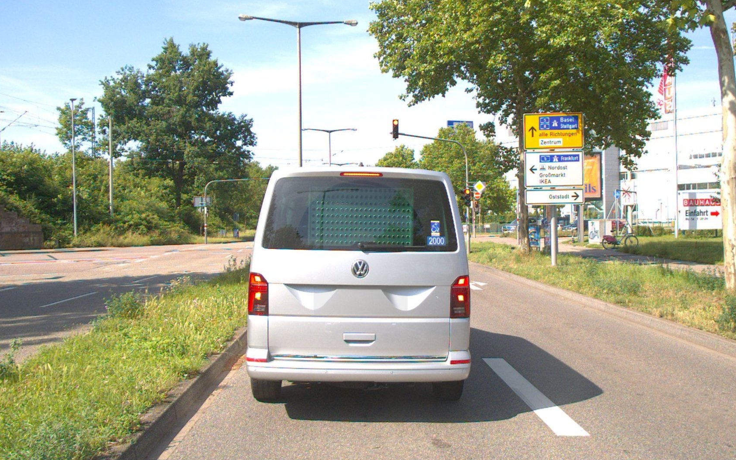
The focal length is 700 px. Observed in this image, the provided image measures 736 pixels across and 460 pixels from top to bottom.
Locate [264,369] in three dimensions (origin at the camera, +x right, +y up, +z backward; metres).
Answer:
(-0.79, -1.01, -5.36)

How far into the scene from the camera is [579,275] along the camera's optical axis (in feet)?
61.4

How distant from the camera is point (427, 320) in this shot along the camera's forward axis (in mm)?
5376

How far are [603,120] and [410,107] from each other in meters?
7.07

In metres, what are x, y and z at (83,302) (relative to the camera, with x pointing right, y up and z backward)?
(-6.15, -1.48, -15.22)

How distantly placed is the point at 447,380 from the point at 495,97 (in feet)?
77.0

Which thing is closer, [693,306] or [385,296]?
[385,296]

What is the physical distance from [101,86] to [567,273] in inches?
2772

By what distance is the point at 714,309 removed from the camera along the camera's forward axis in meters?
10.8

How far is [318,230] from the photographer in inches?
217

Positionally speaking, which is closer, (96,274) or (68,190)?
(96,274)

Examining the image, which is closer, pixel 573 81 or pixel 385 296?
pixel 385 296

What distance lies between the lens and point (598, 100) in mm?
23561

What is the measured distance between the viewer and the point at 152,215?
58622 mm

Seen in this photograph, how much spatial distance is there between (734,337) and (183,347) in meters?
6.74

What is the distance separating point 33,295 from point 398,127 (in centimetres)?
1814

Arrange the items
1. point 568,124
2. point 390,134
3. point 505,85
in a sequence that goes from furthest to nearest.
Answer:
point 390,134 > point 505,85 > point 568,124

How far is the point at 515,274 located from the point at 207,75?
64.9 meters

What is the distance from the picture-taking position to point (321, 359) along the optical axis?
538 cm

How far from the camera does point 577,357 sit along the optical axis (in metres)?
8.18

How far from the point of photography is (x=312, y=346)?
5.35 meters

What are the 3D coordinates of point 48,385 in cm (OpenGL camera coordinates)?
(-251, -116, -554)

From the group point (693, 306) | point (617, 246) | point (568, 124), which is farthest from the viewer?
point (617, 246)
